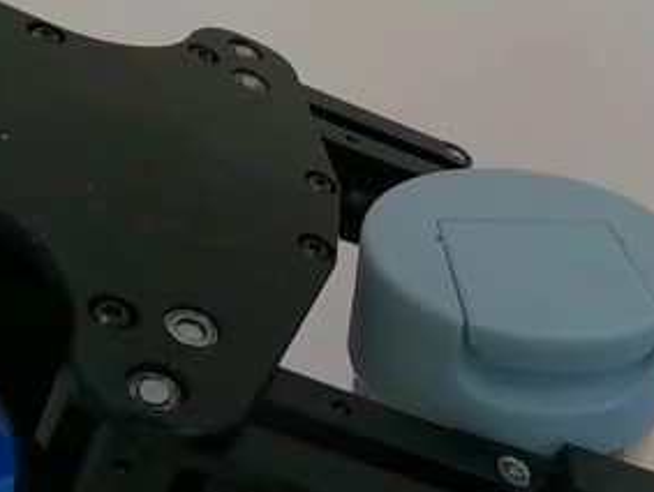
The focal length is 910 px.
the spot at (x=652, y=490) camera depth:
0.106m.
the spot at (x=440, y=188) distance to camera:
0.128m.
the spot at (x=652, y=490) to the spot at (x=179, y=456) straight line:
0.057m.
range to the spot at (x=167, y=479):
0.093m.
